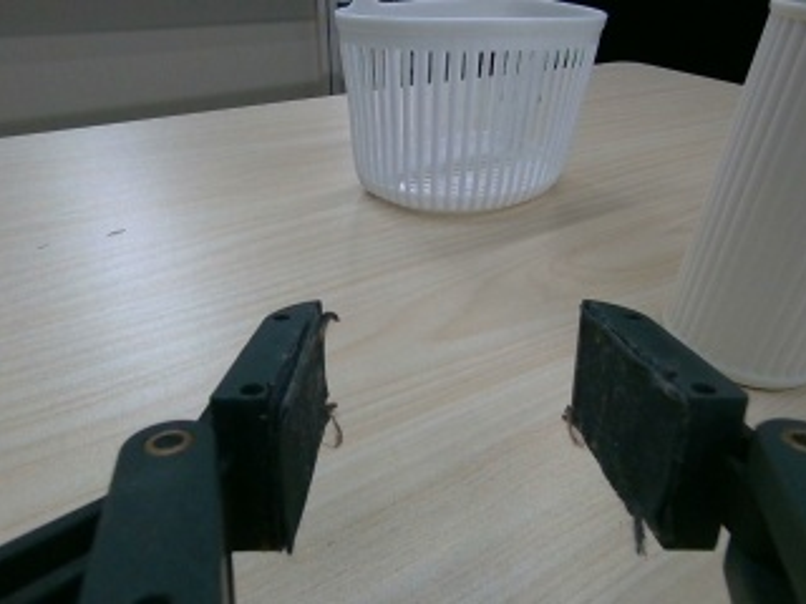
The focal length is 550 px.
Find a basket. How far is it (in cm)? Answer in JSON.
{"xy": [469, 69], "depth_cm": 25.1}
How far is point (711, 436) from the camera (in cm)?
7.0
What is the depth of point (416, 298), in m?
0.237
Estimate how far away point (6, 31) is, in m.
1.257
